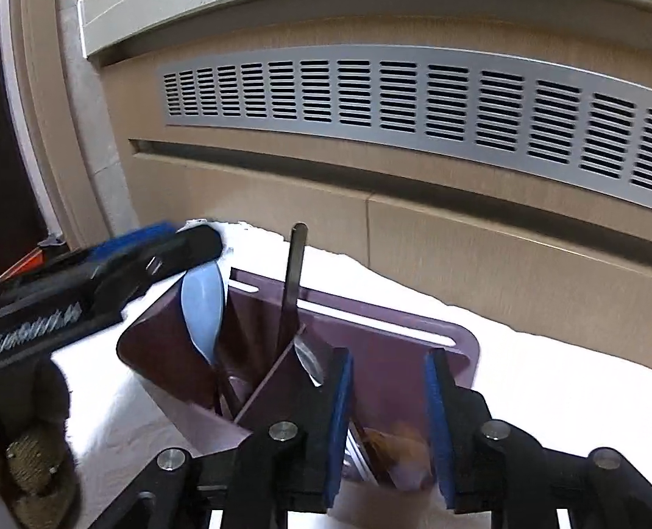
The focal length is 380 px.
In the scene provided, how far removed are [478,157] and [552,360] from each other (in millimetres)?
178

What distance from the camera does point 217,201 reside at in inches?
18.53

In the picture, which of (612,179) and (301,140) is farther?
(301,140)

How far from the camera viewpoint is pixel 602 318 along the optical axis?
243 mm

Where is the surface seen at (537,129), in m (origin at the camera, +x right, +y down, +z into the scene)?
(0.136, -0.090, 0.206)

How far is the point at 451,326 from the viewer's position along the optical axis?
18.3 centimetres

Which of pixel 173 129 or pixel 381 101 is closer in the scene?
pixel 381 101

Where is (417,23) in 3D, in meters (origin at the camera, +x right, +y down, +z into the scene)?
(0.056, -0.166, 0.213)

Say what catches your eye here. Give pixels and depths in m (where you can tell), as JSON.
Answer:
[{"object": "dark-handled utensil", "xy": [293, 274], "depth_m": 0.202}, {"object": "white cloth", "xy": [573, 384], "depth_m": 0.241}, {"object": "grey vent grille", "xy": [451, 116], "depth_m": 0.238}, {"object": "maroon utensil holder", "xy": [390, 329], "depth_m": 0.188}, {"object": "light blue spoon", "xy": [203, 314], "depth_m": 0.219}, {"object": "wooden spoon", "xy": [400, 451]}]

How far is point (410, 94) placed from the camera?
0.247m

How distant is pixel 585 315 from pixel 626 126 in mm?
160

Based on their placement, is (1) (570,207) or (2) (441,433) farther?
(1) (570,207)

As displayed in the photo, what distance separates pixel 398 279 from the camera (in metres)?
0.358

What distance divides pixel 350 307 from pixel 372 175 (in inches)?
6.21

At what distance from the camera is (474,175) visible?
25.3cm

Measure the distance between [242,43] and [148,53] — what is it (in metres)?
0.191

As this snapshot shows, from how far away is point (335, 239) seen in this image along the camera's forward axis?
38.1 cm

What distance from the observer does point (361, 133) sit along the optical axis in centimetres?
29.0
